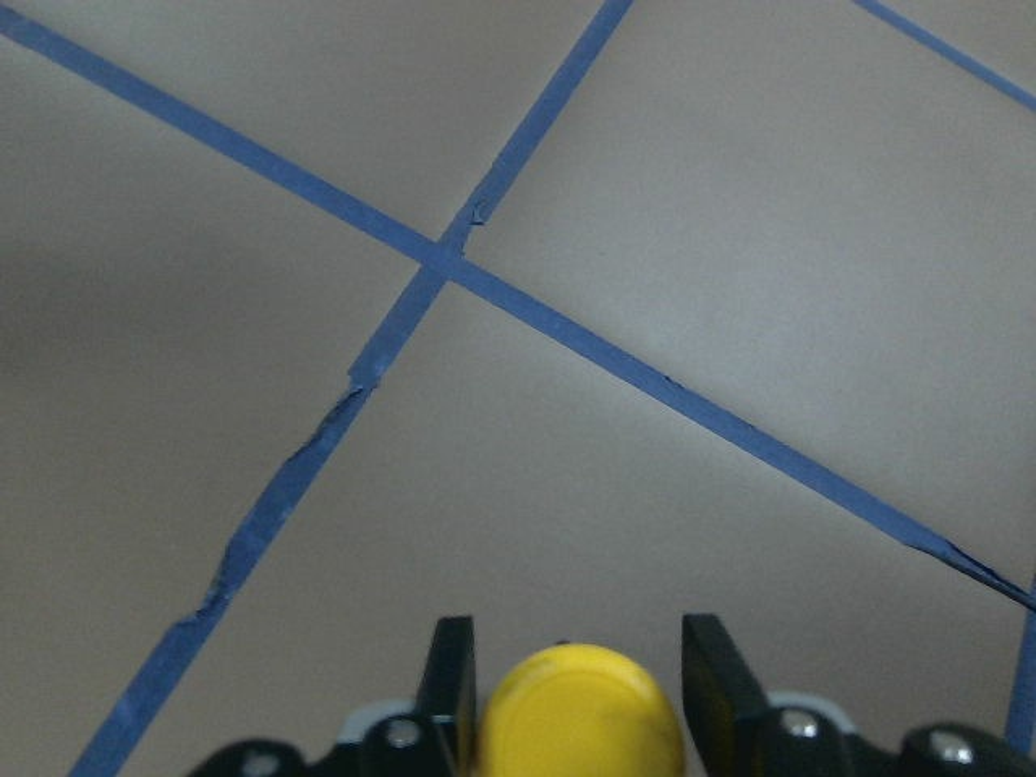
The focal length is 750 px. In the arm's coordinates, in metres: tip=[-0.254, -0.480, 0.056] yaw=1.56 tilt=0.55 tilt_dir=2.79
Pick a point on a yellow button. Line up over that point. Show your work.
Yellow button: at (577, 711)
Going straight down, the gripper lands at: (578, 664)
Error right in the image: about -0.007 m
Error up in the image: about -0.009 m
Image right, in the arm's axes = (cos(yaw), sin(yaw)) = (cos(1.56), sin(1.56)) = (0.011, 1.000)
Image up, in the arm's axes = (-sin(yaw), cos(yaw)) = (-1.000, 0.011)
Move = error right * image right + error up * image up = -0.007 * (0.011, 1.000) + (-0.009) * (-1.000, 0.011) = (0.009, -0.007) m
Goal = tip + move = (-0.254, -0.480) + (0.009, -0.007) = (-0.245, -0.487) m
Length of the move = sqrt(0.009^2 + (-0.007)^2) = 0.011 m
Lined up to begin with (within 0.02 m)? 0.011 < 0.02, so yes
